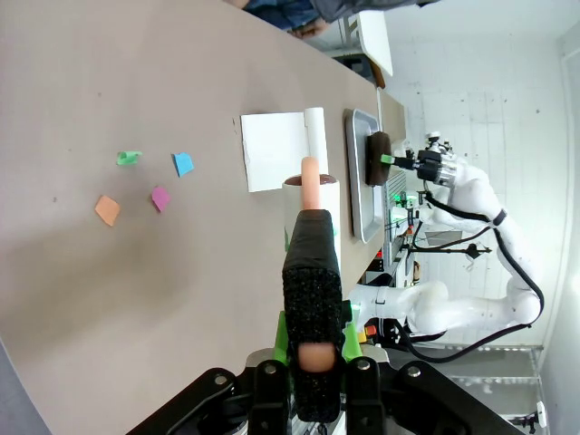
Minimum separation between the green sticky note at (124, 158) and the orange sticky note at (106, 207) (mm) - 30mm
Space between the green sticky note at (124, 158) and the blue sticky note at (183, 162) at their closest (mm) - 48mm
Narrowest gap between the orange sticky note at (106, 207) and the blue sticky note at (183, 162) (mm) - 80mm
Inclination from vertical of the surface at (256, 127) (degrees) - 43°
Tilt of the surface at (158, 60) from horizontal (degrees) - 0°
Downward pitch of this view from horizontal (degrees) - 28°
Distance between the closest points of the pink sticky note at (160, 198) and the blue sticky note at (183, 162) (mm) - 25mm
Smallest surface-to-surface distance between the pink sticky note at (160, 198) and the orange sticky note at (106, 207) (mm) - 39mm
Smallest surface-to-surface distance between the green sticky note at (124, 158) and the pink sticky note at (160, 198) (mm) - 35mm
